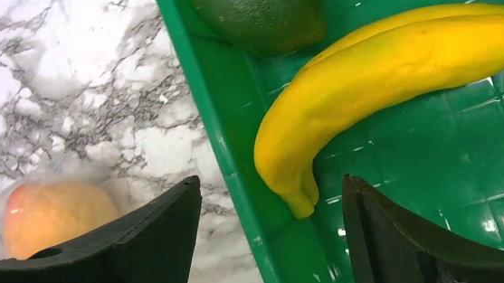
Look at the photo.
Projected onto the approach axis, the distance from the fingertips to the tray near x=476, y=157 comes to 4.2 cm.
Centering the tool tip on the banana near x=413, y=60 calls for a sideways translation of 6.0 cm right.
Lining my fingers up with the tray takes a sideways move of 11.6 cm right.
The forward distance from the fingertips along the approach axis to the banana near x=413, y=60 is 4.1 cm.
